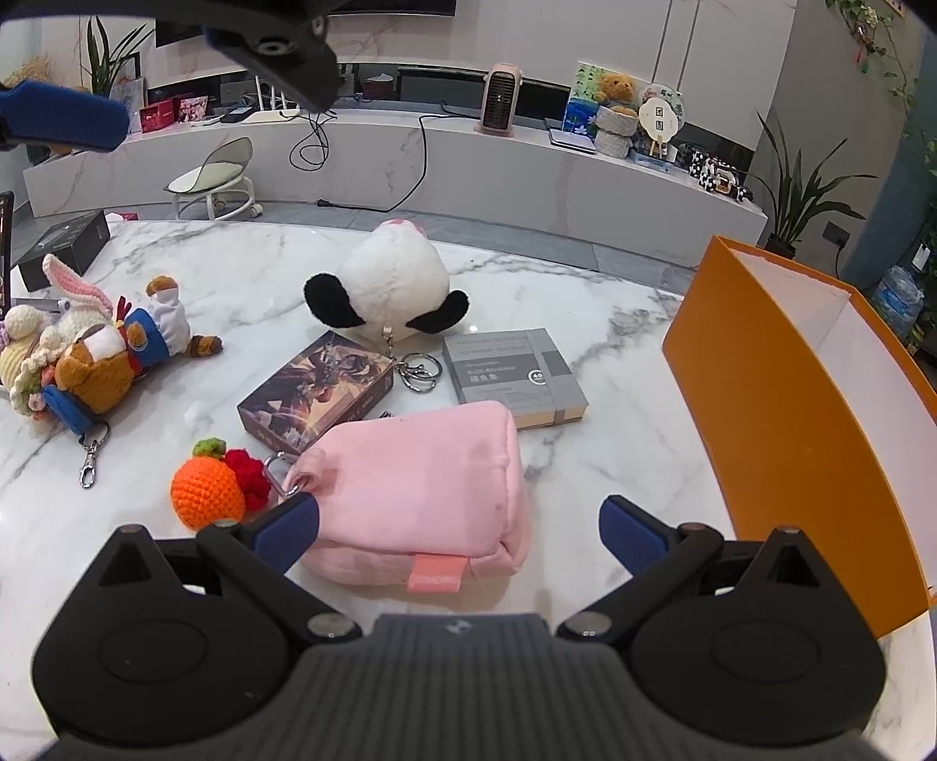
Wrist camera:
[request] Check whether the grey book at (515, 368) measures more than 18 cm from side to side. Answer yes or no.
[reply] No.
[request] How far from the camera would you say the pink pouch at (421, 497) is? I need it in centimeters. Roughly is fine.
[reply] Around 18 cm.
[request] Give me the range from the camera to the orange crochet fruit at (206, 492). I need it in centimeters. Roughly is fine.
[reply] Around 18 cm.
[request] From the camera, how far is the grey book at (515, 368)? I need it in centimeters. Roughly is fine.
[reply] Around 30 cm.
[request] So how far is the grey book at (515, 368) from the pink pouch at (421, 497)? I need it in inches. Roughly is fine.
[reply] Around 5 in.
